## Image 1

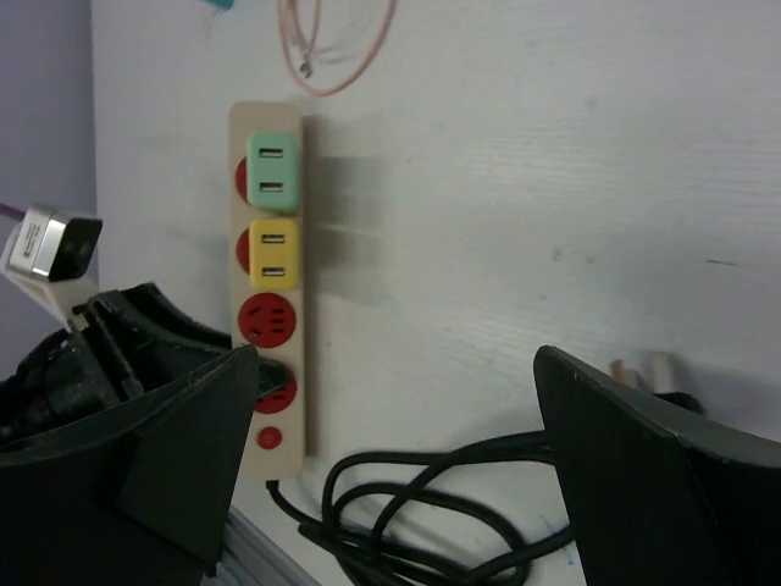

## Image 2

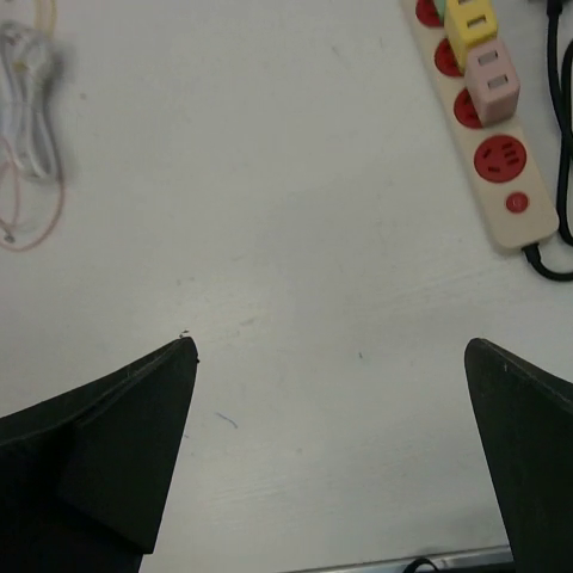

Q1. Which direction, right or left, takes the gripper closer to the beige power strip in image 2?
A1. right

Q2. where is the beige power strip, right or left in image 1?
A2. left

